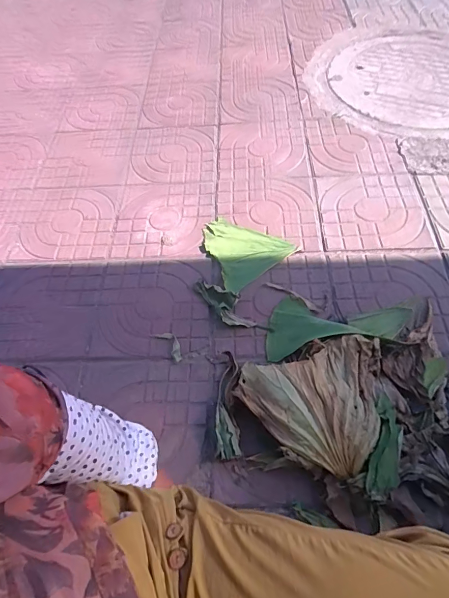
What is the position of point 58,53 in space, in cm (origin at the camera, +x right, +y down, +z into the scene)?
(-85.6, -126.6, 192.8)

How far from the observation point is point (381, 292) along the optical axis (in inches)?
38.01

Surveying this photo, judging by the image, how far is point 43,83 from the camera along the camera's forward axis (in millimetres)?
1638

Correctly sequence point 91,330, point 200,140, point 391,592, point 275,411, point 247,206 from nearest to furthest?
point 391,592, point 275,411, point 91,330, point 247,206, point 200,140

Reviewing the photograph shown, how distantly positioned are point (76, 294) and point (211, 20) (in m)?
1.827

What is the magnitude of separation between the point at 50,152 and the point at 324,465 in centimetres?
135.5

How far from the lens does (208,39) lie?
1900mm

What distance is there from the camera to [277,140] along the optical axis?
1336mm

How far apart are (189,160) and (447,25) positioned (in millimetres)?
1597

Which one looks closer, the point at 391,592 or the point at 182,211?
the point at 391,592

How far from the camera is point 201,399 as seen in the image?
84.6 centimetres

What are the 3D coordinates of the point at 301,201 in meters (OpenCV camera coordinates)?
(0.239, -0.305, 1.166)

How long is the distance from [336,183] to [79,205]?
2.764ft

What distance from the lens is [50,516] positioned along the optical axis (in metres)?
0.254

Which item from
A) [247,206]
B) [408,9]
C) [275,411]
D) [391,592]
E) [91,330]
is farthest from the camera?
[408,9]

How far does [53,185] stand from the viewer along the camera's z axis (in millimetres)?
1281

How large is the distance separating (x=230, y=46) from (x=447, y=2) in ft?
4.025

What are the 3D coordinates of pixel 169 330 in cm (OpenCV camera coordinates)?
(-13.9, 8.1, 95.0)

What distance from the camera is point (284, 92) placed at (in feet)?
5.036

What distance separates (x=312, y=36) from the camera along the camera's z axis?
1826 millimetres

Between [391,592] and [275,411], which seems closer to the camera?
[391,592]

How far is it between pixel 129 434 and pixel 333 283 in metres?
0.693

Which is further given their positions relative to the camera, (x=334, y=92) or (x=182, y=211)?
(x=334, y=92)
